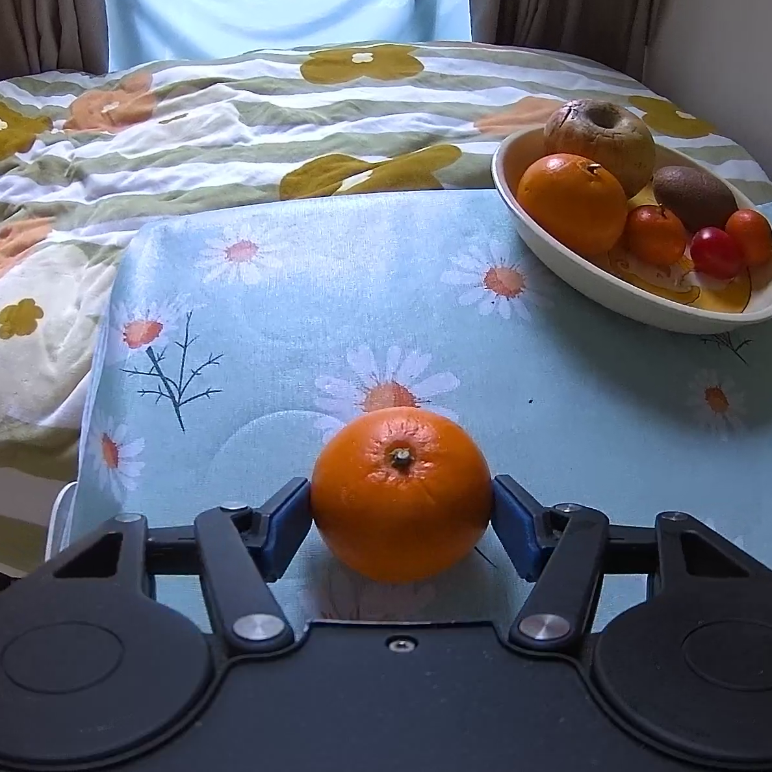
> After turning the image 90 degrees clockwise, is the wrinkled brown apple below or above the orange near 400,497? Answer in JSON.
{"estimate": "below"}
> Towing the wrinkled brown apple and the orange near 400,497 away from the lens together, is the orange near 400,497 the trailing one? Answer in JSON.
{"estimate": "yes"}
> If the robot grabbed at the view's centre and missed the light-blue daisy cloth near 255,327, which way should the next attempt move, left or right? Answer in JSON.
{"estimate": "left"}
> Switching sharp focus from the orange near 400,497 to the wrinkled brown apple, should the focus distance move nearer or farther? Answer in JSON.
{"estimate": "farther"}
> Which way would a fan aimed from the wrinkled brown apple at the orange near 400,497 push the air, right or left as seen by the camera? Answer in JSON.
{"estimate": "left"}
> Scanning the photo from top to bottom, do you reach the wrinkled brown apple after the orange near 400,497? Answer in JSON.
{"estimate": "no"}
